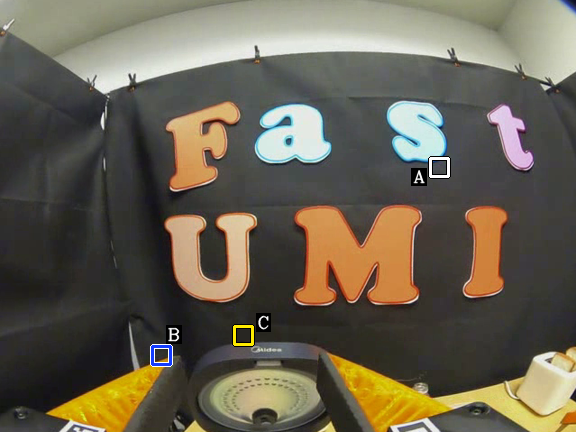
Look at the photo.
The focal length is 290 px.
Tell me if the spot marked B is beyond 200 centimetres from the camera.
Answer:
no
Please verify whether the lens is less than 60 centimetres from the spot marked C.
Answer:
no
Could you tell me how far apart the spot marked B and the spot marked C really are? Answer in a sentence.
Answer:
The real-world distance between the spot marked B and the spot marked C is approximately 38.1 centimetres.
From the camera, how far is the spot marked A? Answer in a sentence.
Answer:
In camera coordinates, the spot marked A has a depth of 78.6 centimetres.
